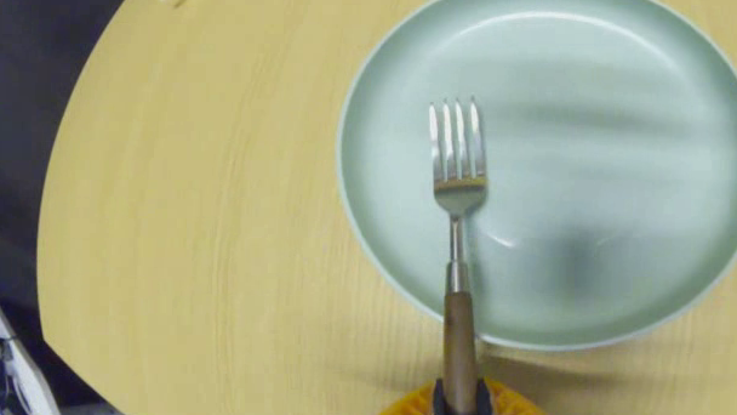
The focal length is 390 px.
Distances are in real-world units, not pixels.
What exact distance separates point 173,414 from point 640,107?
1.269 feet

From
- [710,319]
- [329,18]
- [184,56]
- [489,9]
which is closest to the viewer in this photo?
[710,319]

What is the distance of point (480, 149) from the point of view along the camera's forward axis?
0.172m

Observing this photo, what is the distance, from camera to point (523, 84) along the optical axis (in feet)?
0.563

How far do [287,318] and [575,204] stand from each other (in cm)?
16.1

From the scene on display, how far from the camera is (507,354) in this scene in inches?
6.10

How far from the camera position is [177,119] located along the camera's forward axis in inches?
11.02

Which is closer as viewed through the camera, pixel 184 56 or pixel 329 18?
pixel 329 18

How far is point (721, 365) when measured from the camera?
0.360 ft

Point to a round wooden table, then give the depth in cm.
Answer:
(204, 197), 24.7 cm

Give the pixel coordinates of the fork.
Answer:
[457, 185]

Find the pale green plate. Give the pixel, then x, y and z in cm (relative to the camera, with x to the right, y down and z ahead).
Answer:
(652, 75), at (13.5, -7.8, 14.5)

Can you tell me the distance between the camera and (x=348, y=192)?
17.2 centimetres

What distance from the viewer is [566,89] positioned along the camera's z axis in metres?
0.163

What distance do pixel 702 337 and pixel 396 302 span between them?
149 millimetres

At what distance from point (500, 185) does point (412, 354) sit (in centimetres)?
10.0

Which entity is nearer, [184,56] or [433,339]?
[433,339]

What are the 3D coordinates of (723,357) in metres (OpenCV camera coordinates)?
(0.157, 0.083, 0.110)

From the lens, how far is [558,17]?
16.8cm

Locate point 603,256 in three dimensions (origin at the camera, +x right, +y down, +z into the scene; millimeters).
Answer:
(98, 24, 143)
